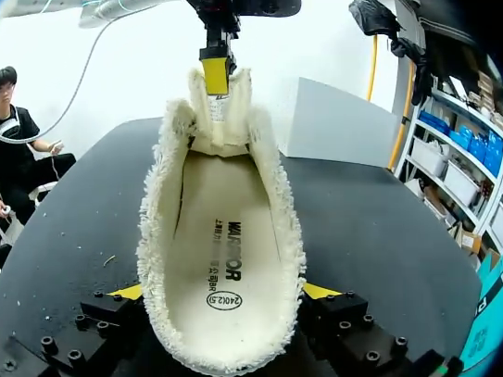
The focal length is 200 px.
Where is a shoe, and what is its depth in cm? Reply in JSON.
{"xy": [220, 252], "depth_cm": 11.3}
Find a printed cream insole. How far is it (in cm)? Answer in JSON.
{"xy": [223, 273], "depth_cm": 10.2}
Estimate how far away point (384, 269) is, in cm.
13.3
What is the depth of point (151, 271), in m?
0.07
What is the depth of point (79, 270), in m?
0.12
